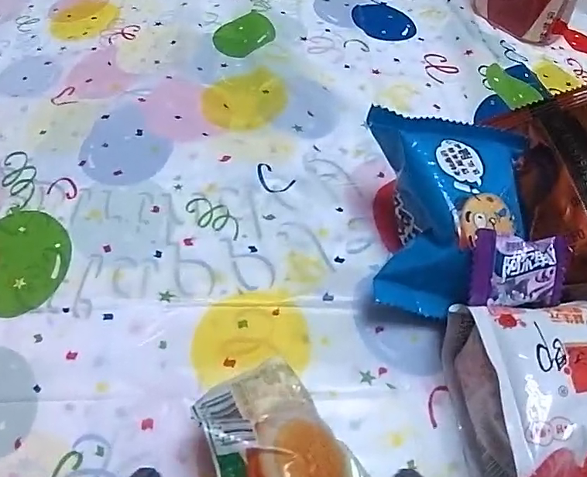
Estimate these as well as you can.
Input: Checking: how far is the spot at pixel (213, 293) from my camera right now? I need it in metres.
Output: About 0.205 metres.
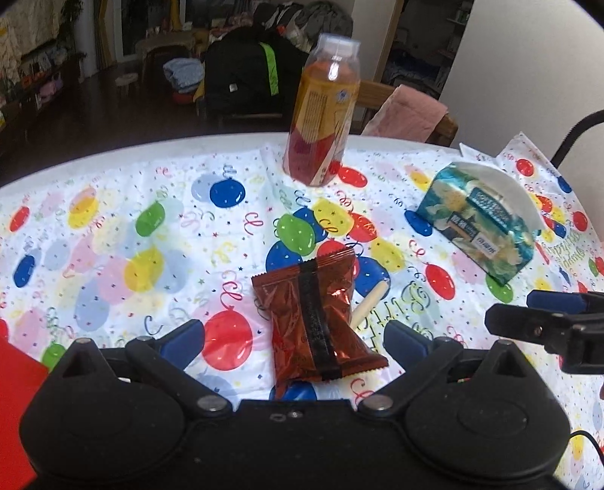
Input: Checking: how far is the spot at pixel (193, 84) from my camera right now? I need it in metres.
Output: About 1.839 metres.
